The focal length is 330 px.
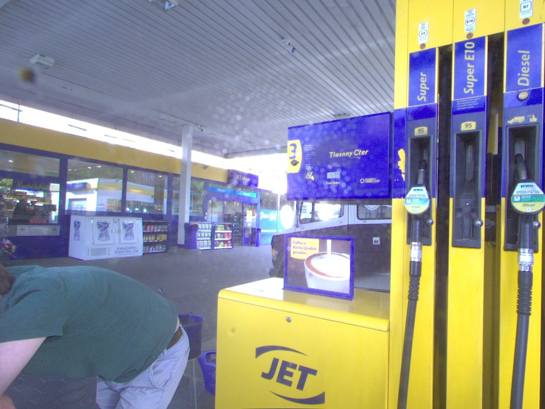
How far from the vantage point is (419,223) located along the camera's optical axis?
1225 mm

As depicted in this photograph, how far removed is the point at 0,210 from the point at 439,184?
32.2 ft

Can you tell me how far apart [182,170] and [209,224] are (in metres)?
2.54

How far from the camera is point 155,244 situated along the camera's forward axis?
39.9ft

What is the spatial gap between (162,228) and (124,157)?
2624 mm

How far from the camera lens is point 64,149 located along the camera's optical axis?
983 cm

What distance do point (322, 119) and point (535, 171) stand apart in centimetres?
77

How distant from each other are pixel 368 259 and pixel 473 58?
173 inches

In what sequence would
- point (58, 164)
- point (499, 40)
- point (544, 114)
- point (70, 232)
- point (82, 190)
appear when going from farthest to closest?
point (58, 164), point (82, 190), point (70, 232), point (544, 114), point (499, 40)

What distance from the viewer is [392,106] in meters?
1.20

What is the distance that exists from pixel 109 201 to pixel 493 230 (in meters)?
17.1

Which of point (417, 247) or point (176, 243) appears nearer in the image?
point (417, 247)

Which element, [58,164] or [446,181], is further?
[58,164]

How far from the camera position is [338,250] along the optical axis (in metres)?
5.67

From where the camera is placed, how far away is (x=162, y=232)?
1253 cm

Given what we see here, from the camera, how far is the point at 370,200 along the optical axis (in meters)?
1.44

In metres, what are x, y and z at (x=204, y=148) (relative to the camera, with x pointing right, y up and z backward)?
(-3.31, 2.64, -16.49)

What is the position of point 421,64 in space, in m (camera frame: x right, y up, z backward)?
(0.52, 0.47, -1.16)

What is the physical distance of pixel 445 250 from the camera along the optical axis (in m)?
4.73

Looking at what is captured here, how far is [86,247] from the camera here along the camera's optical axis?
31.1 ft

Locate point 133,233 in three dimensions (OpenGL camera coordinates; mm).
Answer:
(-4388, -880, -10645)

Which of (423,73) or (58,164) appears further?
(58,164)

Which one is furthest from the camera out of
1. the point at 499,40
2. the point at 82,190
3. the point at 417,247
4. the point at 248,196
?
the point at 248,196
